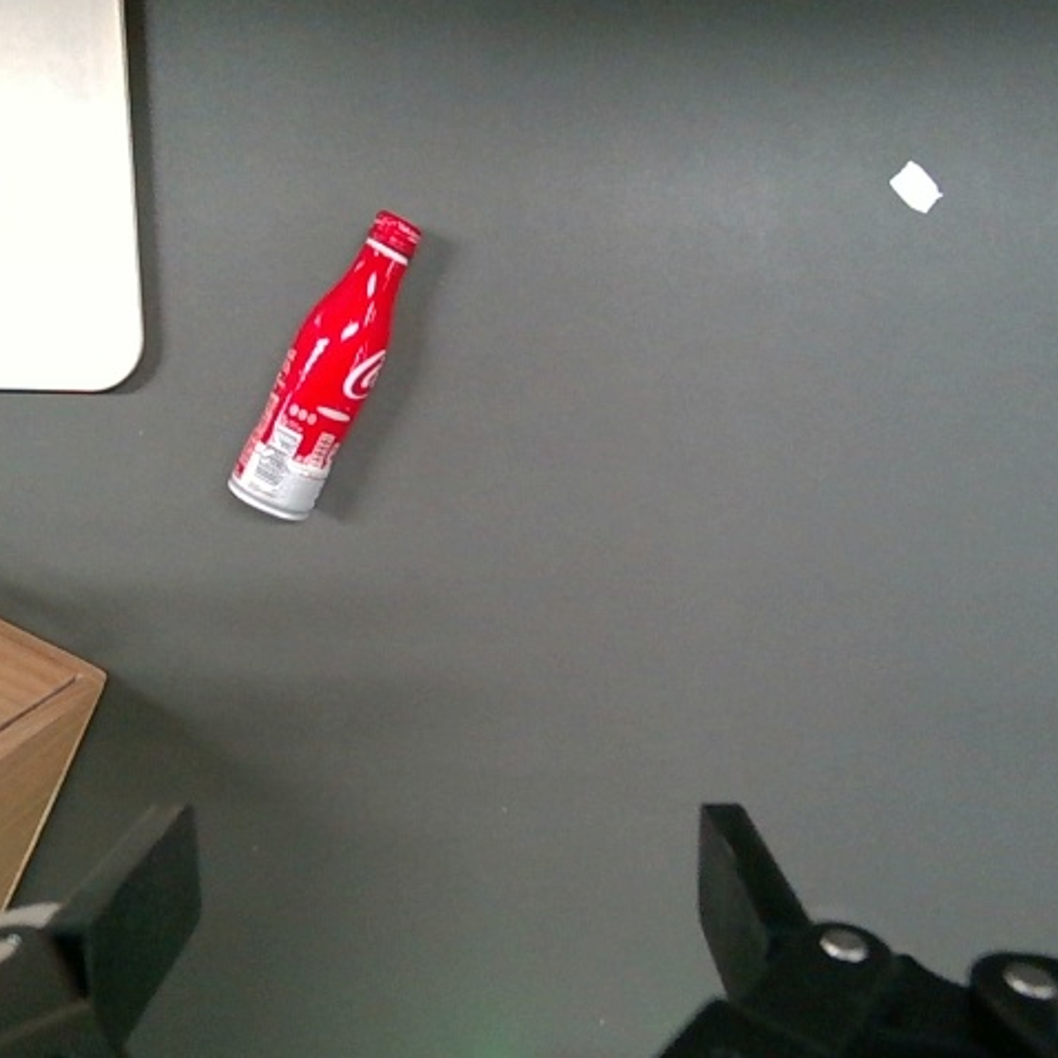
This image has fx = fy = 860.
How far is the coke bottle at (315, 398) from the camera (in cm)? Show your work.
True span ≈ 18.7 cm
Edges: (261, 507), (405, 220)
Span in pixels = √((405 − 261)² + (507 − 220)²) = 321 px
Depth = focal length × true span ÷ span in pixels = 860 × 18.7 ÷ 321 = 50.1 cm
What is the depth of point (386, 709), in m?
0.58
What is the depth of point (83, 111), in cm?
50.8
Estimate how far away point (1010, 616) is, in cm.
55.8
